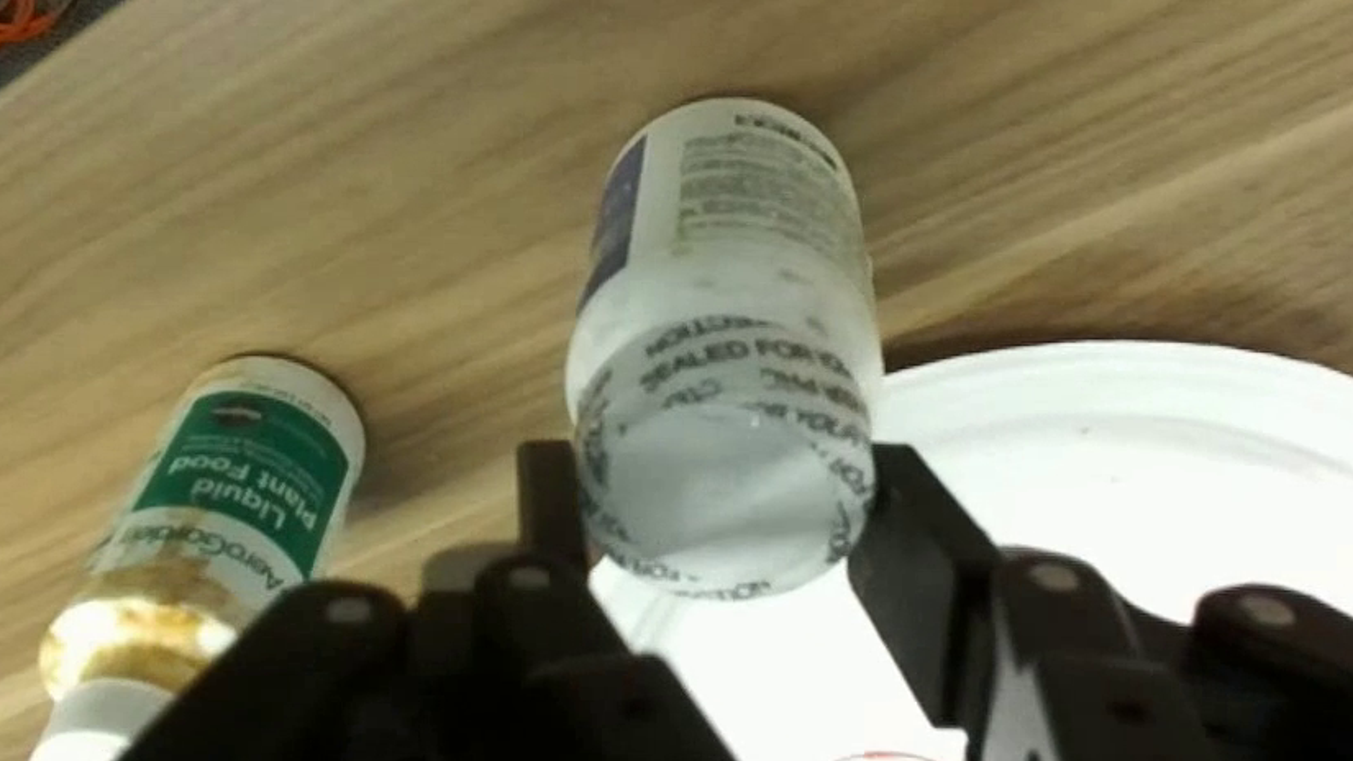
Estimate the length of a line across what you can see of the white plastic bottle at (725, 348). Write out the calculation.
True span ≈ 4.3 cm
Edge pixels: (571, 348), (879, 348)
Span in the image = 879 - 571 = 308 px
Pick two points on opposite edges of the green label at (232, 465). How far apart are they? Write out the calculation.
True span ≈ 3.4 cm
Edge pixels: (169, 442), (335, 504)
Span in the image = sqrt((335 - 169)^2 + (504 - 442)^2) = 177 px
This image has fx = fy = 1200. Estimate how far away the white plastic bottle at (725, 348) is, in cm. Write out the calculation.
Depth = focal length * true span / span in the image = 1200 * 4.3 / 308 = 16.8 cm
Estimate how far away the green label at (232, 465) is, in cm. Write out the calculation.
Depth = focal length * true span / span in the image = 1200 * 3.4 / 177 = 23.1 cm
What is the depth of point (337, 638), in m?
0.11
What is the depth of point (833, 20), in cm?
20.6
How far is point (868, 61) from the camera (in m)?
0.21
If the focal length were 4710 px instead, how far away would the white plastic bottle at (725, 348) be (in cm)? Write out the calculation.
Depth = focal length * true span / span in the image = 4710 * 4.3 / 308 = 65.8 cm
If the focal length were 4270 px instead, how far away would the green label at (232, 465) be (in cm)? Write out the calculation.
Depth = focal length * true span / span in the image = 4270 * 3.4 / 177 = 82.0 cm
